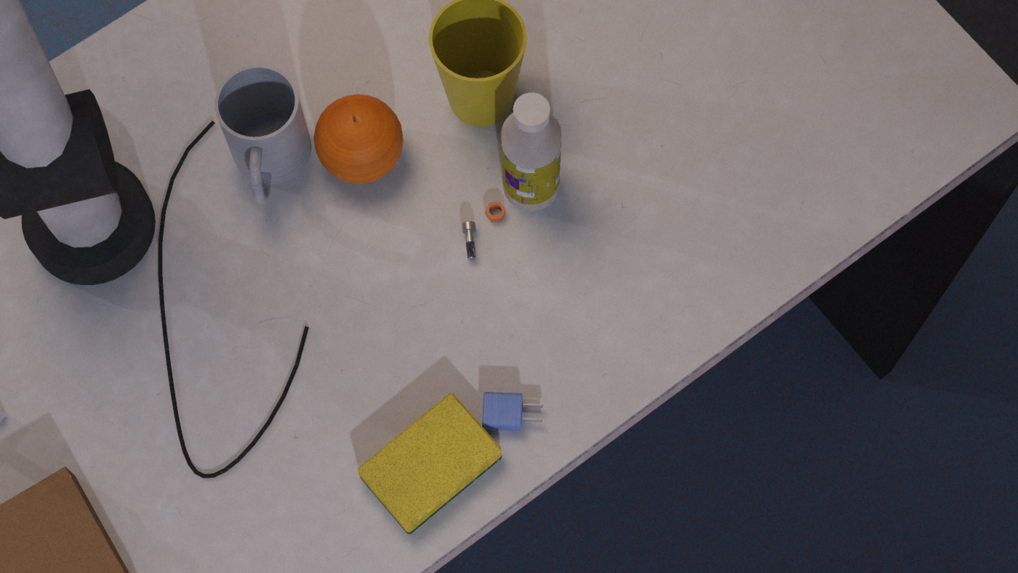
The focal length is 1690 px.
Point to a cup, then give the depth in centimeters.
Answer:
[478, 54], 152.7 centimeters

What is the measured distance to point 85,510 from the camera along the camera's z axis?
1380 millimetres

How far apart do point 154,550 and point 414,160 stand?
412 millimetres

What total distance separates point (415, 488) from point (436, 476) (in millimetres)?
20

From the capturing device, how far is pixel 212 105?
154.4 centimetres

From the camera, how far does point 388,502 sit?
139.0cm

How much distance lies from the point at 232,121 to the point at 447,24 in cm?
21.2

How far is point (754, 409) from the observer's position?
226.2 centimetres

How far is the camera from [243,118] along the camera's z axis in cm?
152.1

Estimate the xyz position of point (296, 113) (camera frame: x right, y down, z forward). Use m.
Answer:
(-0.181, -0.148, 1.438)

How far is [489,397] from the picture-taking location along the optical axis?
4.682ft

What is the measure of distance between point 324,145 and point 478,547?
0.879 metres

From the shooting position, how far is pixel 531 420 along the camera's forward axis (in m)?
1.428

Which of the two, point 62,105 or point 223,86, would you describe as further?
point 223,86

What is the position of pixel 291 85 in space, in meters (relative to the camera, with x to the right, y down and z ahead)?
(-0.187, -0.172, 1.446)

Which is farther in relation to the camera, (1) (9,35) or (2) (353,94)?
(2) (353,94)

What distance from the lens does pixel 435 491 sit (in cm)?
139.3

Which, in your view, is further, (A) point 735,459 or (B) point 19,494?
(A) point 735,459

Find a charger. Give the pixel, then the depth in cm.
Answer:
[505, 411], 142.2 cm
